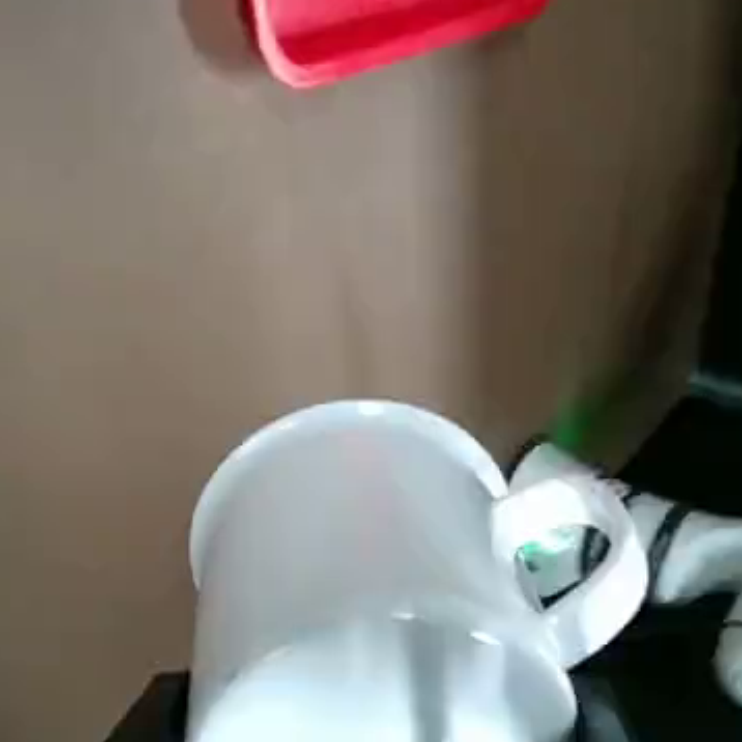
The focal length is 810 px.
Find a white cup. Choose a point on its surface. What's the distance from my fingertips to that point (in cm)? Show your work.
Where the fingertips would meet: at (385, 701), depth ~ 15.6 cm
White cup: at (386, 707), depth ~ 12.8 cm
Ahead = object depth - fingertip depth = 12.8 - 15.6 = -2.8 cm
Right of the fingertips ~ 0.2 cm
Down from the fingertips ~ -0.8 cm
Total distance = sqrt(ahead**2 + right**2 + down**2) = sqrt((-2.8)**2 + 0.2**2 + (-0.8)**2) = 2.9 cm
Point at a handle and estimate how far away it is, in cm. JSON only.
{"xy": [593, 614], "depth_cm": 14.5}
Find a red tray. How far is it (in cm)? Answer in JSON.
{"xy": [345, 3], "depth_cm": 51.0}
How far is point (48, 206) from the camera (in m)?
0.391
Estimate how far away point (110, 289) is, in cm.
43.6
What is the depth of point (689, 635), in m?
0.969
